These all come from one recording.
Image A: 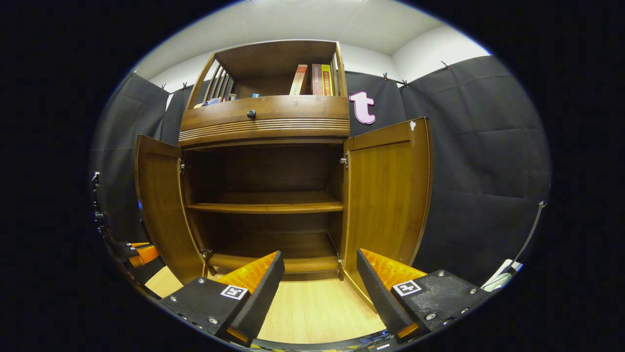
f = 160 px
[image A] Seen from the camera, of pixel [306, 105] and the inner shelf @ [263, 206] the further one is the inner shelf @ [263, 206].
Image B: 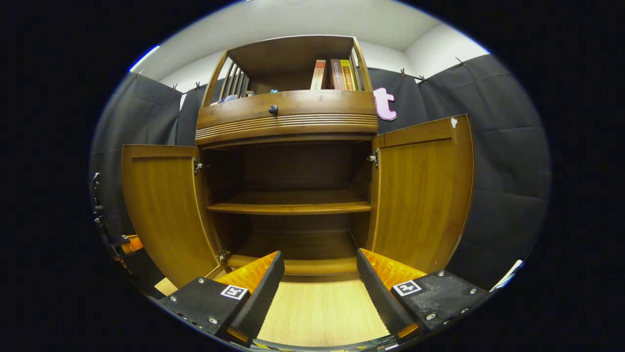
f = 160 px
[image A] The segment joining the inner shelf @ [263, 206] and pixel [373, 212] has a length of 0.372 metres.
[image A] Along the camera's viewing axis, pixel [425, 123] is 0.172 metres out.
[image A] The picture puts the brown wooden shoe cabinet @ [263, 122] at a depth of 0.412 metres.
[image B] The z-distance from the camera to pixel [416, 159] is 0.255 metres.
